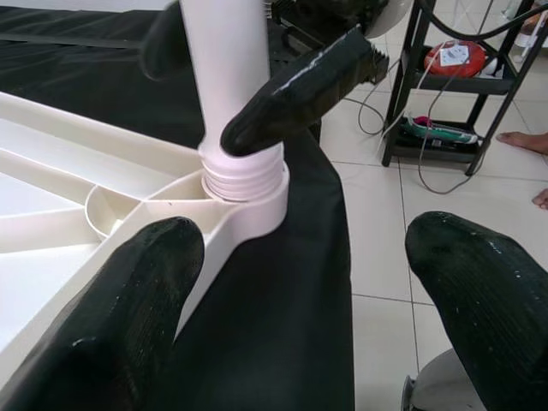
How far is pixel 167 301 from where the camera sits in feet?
0.25

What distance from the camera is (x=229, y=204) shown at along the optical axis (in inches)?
7.92

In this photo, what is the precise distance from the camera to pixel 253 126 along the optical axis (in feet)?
0.43

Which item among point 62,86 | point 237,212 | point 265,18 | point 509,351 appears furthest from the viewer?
point 62,86

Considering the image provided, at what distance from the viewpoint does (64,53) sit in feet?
1.33

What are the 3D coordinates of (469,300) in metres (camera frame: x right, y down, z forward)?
(0.040, 0.020, 0.073)

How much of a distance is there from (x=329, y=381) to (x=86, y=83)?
1.176 ft

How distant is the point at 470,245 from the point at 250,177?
13.3cm

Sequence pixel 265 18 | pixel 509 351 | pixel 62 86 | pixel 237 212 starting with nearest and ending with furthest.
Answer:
pixel 509 351
pixel 265 18
pixel 237 212
pixel 62 86

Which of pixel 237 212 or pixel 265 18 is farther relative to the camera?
pixel 237 212

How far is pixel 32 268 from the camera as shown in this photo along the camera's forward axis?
200mm

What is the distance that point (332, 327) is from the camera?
19.1 centimetres

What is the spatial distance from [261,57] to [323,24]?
1.29 inches

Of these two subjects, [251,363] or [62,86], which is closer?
[251,363]

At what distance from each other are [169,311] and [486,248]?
6.9 centimetres

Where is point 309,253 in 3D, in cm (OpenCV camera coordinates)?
(2.0, 3.0, 22.0)

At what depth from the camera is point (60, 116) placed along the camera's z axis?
0.873 feet

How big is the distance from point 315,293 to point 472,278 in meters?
0.14

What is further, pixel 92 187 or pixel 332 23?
pixel 92 187

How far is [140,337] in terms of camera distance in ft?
0.21

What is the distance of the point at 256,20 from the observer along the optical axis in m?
0.15

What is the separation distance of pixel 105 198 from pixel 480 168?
127.1 centimetres

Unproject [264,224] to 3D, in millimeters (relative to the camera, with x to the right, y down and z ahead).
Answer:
(-8, 12, 222)
